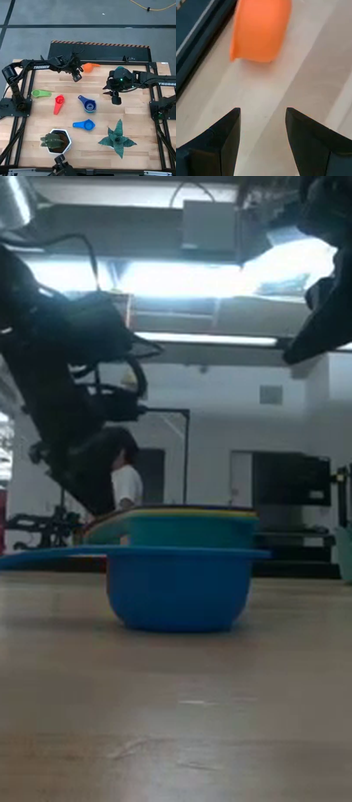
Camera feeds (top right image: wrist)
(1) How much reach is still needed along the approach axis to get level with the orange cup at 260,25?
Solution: Looks like 4.4 cm.
